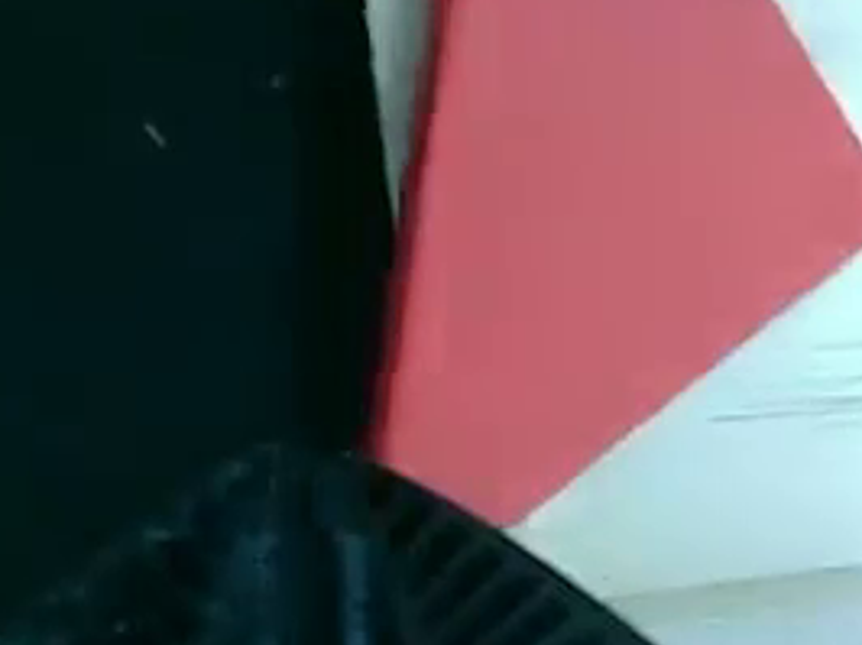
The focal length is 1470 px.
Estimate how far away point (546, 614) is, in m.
0.11
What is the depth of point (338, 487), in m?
0.12
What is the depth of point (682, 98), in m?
0.14
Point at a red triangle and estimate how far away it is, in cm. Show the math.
Position in the image: (610, 98)
Edges: (429, 49), (840, 106)
Size in pixels = sqrt((840 - 429)**2 + (106 - 49)**2) = 415 px
Physical size ~ 4.1 cm
Depth = focal length * physical size / size in pixels = 1470 * 4.1 / 415 = 14.5 cm
